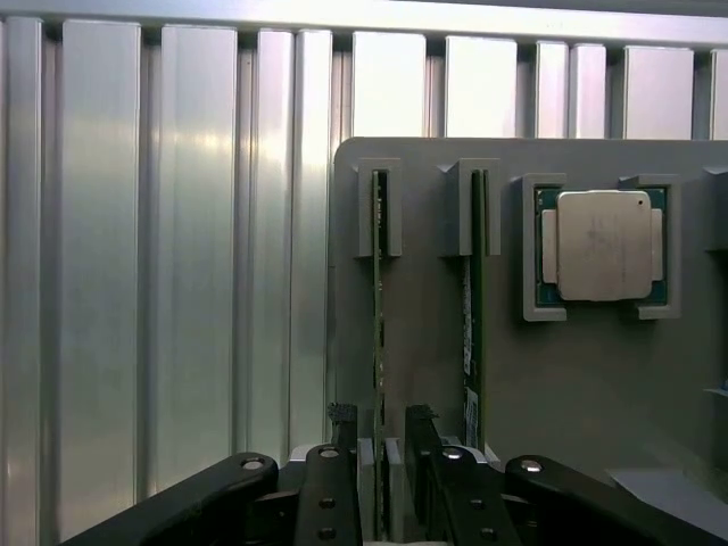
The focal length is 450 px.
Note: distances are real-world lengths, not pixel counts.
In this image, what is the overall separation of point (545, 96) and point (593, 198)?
0.176ft

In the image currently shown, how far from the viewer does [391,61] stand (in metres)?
0.189

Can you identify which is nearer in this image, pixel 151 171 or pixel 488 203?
pixel 488 203

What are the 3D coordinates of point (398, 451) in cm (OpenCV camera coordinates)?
(1.4, 7.0, 18.0)

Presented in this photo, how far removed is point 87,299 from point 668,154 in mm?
253

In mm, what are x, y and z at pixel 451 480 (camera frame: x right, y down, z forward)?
(18, 42, 92)

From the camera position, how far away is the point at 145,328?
0.186m

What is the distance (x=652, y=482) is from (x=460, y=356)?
95mm

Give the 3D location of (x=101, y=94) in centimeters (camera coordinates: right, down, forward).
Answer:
(-10.8, -7.6, 18.3)

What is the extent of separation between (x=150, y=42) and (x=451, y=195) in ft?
0.465

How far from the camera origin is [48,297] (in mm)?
183

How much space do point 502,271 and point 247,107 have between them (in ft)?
0.417

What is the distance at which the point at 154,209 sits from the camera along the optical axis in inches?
7.36

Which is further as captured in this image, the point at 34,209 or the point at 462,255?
the point at 34,209

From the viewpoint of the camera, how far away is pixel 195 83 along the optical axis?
186 mm

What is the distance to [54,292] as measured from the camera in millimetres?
183

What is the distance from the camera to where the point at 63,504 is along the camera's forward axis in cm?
18.5

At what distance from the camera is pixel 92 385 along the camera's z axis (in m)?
0.185

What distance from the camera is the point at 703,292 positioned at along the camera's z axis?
19.0cm

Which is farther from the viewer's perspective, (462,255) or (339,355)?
(339,355)

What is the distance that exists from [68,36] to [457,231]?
177 mm
